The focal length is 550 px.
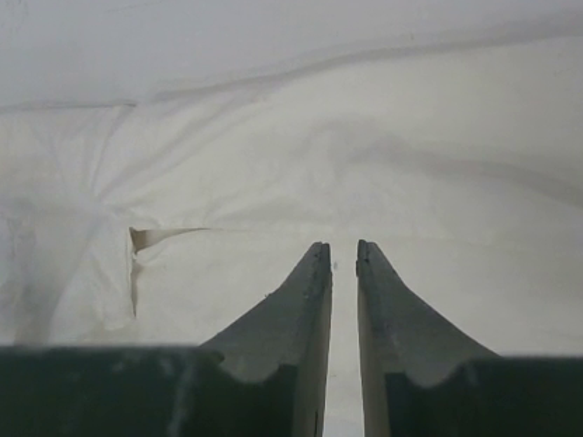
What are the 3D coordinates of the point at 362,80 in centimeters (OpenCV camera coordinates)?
(4.3, -8.3, 32.4)

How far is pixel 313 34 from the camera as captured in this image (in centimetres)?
35.2

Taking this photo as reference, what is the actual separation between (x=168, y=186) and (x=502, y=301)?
0.26 m

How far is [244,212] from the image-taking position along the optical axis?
1.276 ft

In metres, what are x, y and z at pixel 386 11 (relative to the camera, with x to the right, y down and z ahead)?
(0.057, -0.125, 0.320)

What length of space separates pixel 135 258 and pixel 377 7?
274mm

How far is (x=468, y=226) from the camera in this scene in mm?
288

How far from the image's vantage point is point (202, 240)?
41.8cm

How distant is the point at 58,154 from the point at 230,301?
0.711 ft

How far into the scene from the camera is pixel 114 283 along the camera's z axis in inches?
18.60

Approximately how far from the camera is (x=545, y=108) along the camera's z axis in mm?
261

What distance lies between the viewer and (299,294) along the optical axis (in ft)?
0.34

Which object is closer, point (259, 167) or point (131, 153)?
point (259, 167)

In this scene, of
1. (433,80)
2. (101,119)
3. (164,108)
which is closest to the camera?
(433,80)

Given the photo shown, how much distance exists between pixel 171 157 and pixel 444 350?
1.201 ft

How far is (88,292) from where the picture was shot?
48.6 cm

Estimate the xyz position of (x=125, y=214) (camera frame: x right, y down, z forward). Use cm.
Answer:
(-13.0, -0.3, 44.7)

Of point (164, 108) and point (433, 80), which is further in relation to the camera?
point (164, 108)

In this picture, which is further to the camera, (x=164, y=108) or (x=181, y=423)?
(x=164, y=108)

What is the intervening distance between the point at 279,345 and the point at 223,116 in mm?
321

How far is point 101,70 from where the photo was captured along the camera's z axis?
0.49m

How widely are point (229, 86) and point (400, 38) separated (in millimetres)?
132

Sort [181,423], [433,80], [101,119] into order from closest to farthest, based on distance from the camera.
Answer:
[181,423] → [433,80] → [101,119]
